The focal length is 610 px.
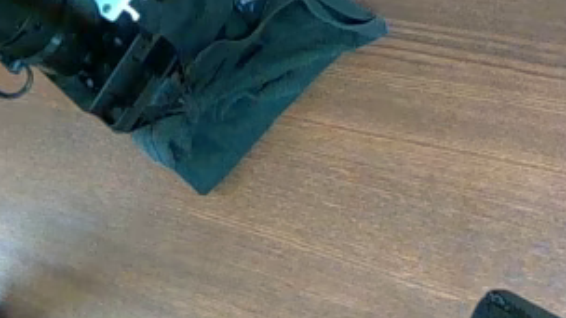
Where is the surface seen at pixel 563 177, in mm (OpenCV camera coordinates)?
(195, 11, 467)

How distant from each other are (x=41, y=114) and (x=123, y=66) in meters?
0.279

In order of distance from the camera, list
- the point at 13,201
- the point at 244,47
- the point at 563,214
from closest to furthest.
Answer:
1. the point at 563,214
2. the point at 244,47
3. the point at 13,201

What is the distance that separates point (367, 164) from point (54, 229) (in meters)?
0.296

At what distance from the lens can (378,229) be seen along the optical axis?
488 millimetres

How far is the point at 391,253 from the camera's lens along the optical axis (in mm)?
482

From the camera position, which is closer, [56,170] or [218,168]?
[218,168]

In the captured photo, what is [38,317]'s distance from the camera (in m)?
0.540

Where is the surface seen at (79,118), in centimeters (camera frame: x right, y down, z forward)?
(-20.6, -4.1, 58.8)

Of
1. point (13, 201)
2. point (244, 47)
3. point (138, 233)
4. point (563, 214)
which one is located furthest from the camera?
point (13, 201)

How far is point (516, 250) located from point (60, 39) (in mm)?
344

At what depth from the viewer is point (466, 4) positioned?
51.9 cm

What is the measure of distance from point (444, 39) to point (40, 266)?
1.357 ft

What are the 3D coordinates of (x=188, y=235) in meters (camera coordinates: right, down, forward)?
(-0.083, 0.066, 0.525)

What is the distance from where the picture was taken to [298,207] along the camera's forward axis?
50.9 centimetres

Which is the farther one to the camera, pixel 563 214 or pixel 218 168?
pixel 218 168

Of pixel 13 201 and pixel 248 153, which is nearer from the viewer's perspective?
pixel 248 153

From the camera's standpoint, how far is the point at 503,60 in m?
0.500

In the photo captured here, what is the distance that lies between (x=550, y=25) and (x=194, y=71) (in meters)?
0.281

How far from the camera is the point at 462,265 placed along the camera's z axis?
46.8 centimetres

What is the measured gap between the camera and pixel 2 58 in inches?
13.45

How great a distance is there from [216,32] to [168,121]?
3.46 inches

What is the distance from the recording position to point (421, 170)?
0.493 meters
